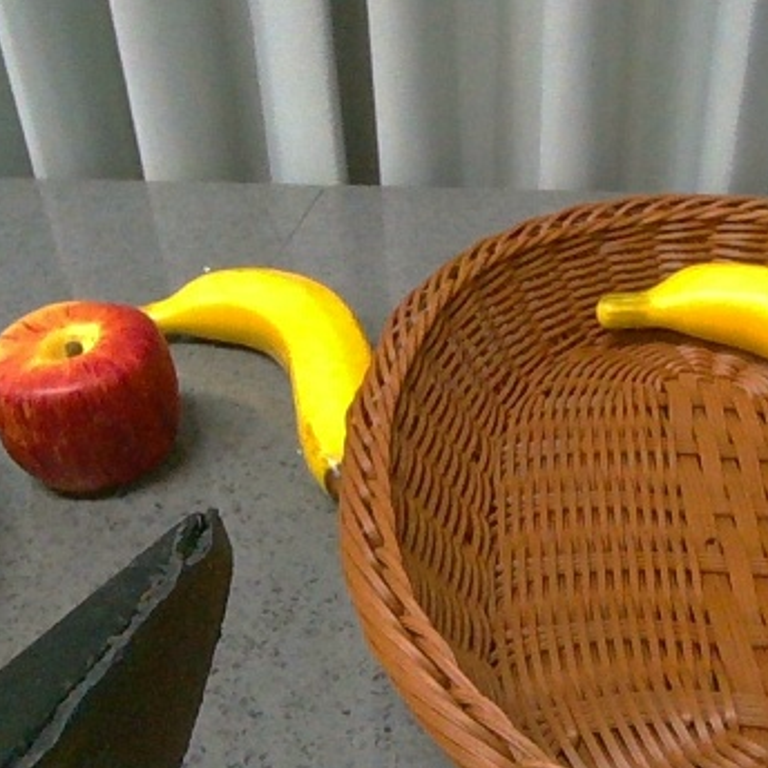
In photo terms, if a rope tied to the oval brown wicker basket at (606, 603) is pulled rightwards, does the oval brown wicker basket at (606, 603) move toward the centre or away from the centre? away from the centre
If the camera wanted to lean toward the apple at (79, 376), which way would it lean, left or right? left
